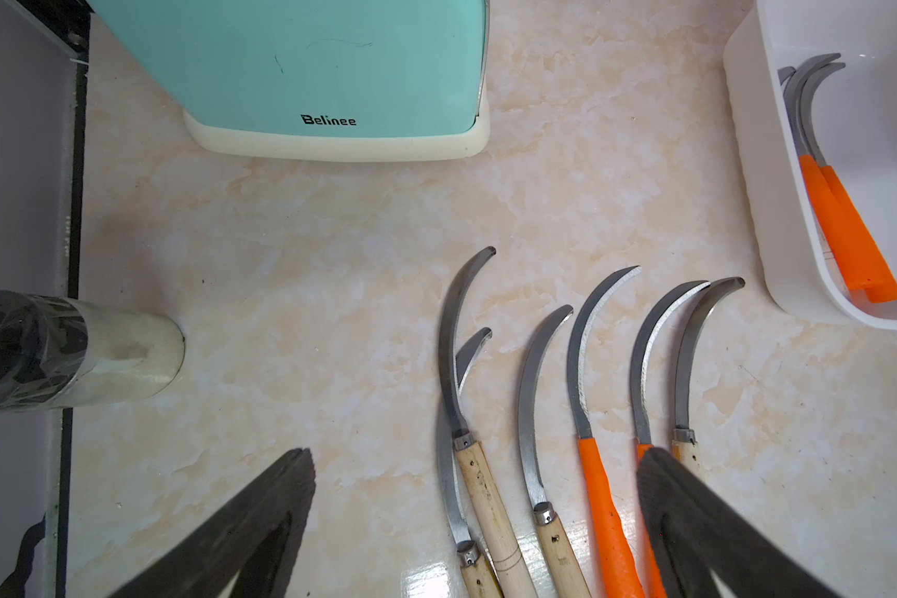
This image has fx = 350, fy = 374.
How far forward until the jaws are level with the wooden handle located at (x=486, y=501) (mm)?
102
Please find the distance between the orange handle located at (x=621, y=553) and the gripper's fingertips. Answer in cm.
26
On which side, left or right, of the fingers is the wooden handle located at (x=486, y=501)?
right
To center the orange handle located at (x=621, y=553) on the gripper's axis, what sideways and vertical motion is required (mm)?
right by 118; down by 220
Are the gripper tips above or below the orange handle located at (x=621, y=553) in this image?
above
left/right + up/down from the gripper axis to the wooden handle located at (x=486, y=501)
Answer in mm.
right by 12; down by 180
